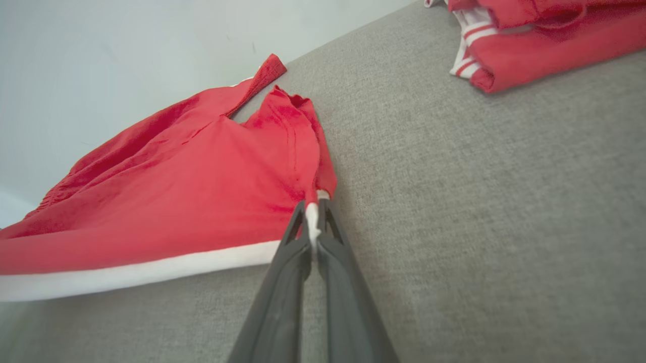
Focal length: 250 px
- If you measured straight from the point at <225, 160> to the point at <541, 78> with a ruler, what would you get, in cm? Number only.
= 19.8
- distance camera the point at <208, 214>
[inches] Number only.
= 6.2
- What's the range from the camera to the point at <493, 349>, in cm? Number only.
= 7.6
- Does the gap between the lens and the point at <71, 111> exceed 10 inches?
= yes
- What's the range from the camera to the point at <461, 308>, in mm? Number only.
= 85
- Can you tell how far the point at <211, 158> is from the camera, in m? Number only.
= 0.196
